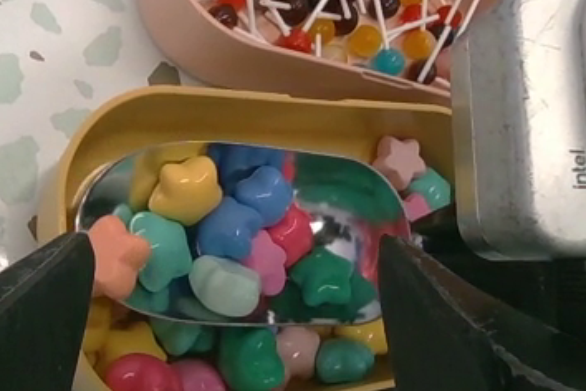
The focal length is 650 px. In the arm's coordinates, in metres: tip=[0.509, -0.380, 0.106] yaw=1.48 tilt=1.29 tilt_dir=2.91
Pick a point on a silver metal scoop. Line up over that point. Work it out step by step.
Silver metal scoop: at (351, 206)
Spot straight below the gripper: (154, 289)
Offset right in the image ~ 0.076 m
Offset up in the image ~ 0.039 m
Image right, in the arm's axes = (cos(yaw), sin(yaw)) = (cos(1.48), sin(1.48)) = (0.091, 0.996)
Image up, in the arm's axes = (-sin(yaw), cos(yaw)) = (-0.996, 0.091)
Move = offset right * image right + offset up * image up = 0.076 * (0.091, 0.996) + 0.039 * (-0.996, 0.091) = (-0.032, 0.079) m
Goal = tip + move = (0.509, -0.380) + (-0.032, 0.079) = (0.477, -0.301) m
Length of the move = sqrt((-0.032)**2 + 0.079**2) = 0.085 m
Lined up to begin with (within 0.02 m)? 0.085 >= 0.02, so no
